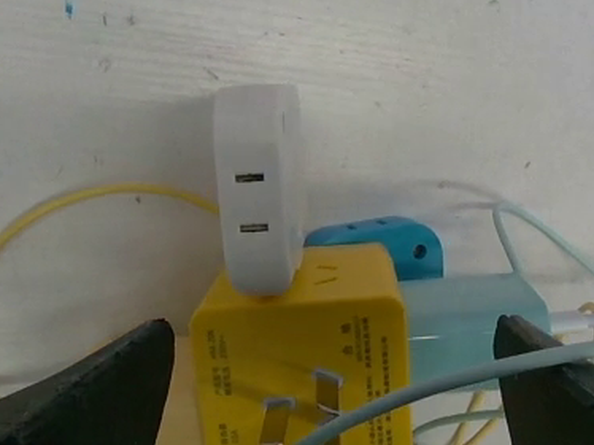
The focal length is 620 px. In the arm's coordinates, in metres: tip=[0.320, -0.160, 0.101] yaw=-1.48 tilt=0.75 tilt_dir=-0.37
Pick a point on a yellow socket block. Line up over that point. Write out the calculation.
Yellow socket block: at (283, 363)
Where the gripper would land: (310, 304)
Gap right in the image: about -0.008 m
Gap up in the image: about -0.016 m
Image right, in the arm's axes = (cos(yaw), sin(yaw)) = (cos(-1.48), sin(-1.48)) = (0.091, -0.996)
Image up, in the arm's axes = (-sin(yaw), cos(yaw)) = (0.996, 0.091)
Move = gap right * image right + gap up * image up = -0.008 * (0.091, -0.996) + (-0.016) * (0.996, 0.091) = (-0.017, 0.007) m
Target = tip + move = (0.320, -0.160) + (-0.017, 0.007) = (0.303, -0.153) m
Length of the move = sqrt((-0.017)^2 + 0.007^2) = 0.018 m
Lined up before moving (within 0.02 m)? 0.018 < 0.02, so yes
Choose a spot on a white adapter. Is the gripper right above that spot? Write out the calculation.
White adapter: at (258, 132)
Where the gripper would land: (310, 304)
Gap right in the image: about -0.014 m
Gap up in the image: about 0.045 m
Image right, in the arm's axes = (cos(yaw), sin(yaw)) = (cos(-1.48), sin(-1.48)) = (0.091, -0.996)
Image up, in the arm's axes = (-sin(yaw), cos(yaw)) = (0.996, 0.091)
Move = gap right * image right + gap up * image up = -0.014 * (0.091, -0.996) + 0.045 * (0.996, 0.091) = (0.044, 0.018) m
Target = tip + move = (0.320, -0.160) + (0.044, 0.018) = (0.364, -0.142) m
Length of the move = sqrt(0.044^2 + 0.018^2) = 0.048 m
Lined up (within 0.02 m)? 0.048 >= 0.02, so no
